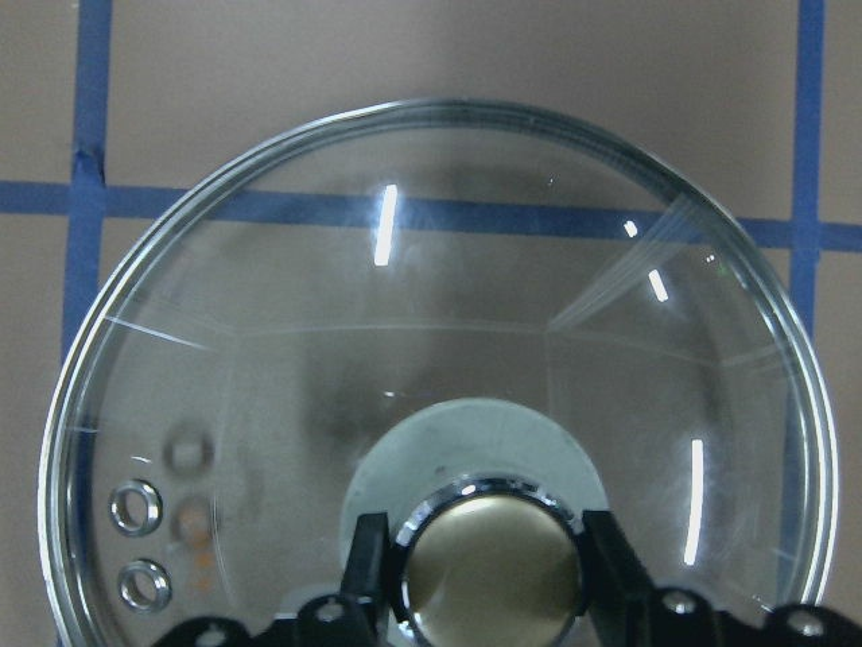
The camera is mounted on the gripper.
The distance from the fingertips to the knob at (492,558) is 0.025 meters.
